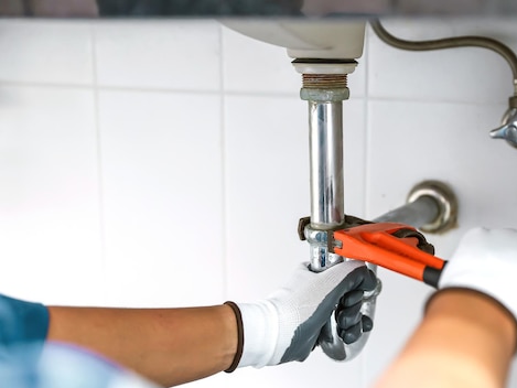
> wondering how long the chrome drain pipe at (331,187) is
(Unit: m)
0.294 metres
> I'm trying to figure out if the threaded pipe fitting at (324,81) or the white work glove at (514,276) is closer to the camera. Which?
The white work glove
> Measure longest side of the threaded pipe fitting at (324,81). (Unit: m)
0.043 metres
